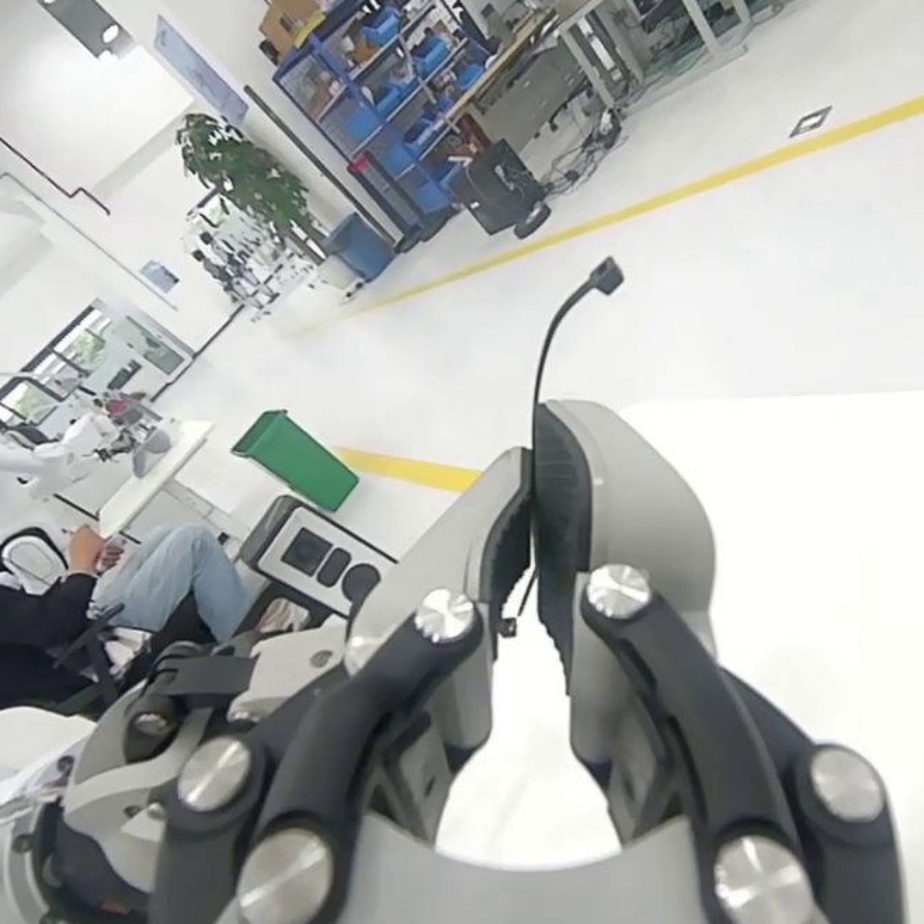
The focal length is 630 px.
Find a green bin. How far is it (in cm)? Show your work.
Location: (273, 441)
Opposite edges: (252, 428), (352, 489)
Apparent size = sqrt((352 - 252)^2 + (489 - 428)^2) = 117 px
Real size ≈ 46.7 cm
Depth = focal length * real size / apparent size = 630 * 46.7 / 117 = 251.5 cm
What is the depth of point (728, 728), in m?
0.068
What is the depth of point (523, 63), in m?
3.979
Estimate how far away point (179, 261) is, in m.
6.286
